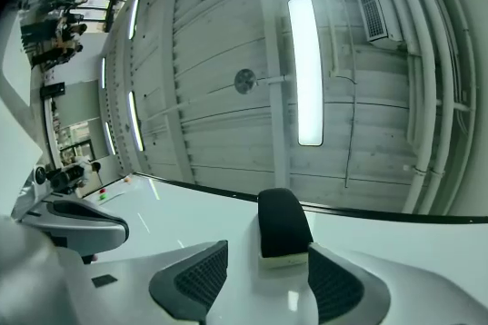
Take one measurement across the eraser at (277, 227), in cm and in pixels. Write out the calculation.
Actual size ≈ 5.1 cm
Opposite edges: (259, 228), (308, 226)
Apparent size = √((308 − 259)² + (228 − 226)²) = 49 px
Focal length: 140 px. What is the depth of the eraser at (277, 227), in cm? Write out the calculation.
Depth = focal length × actual size / apparent size = 140 × 5.1 / 49 = 14.6 cm
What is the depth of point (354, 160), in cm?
118.2
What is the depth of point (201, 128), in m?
1.794
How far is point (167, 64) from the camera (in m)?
1.496
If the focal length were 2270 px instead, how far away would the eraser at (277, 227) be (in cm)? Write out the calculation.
Depth = focal length × actual size / apparent size = 2270 × 5.1 / 49 = 236.3 cm
